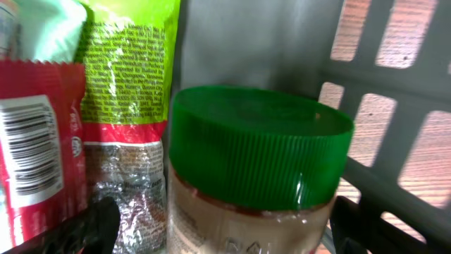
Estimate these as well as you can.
Q1. which direction does the green ribbed round lid need to be dragged to reach the pale mint-green plastic packet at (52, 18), right or left?
A1. Left

Q2. In the image, should the pale mint-green plastic packet move up or down to reach the green ribbed round lid?
A2. Down

